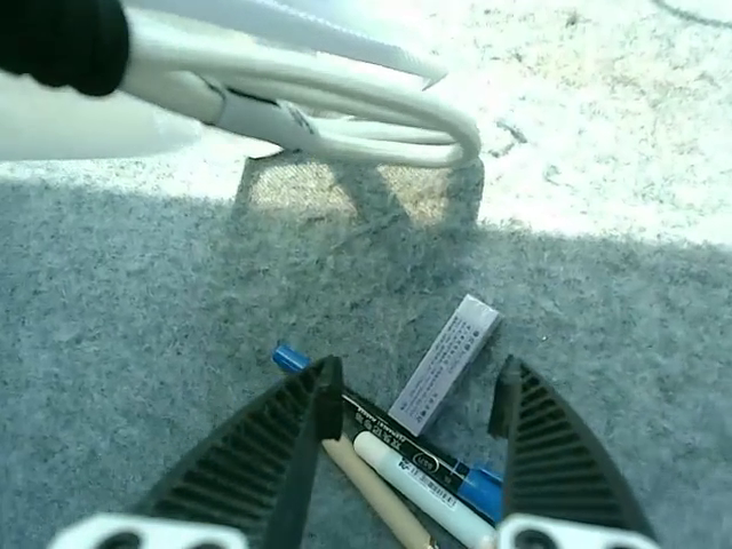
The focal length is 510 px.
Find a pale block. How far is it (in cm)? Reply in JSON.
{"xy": [445, 364], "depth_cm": 21.2}
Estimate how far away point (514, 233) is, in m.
0.22
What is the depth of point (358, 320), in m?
0.24
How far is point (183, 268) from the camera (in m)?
0.27
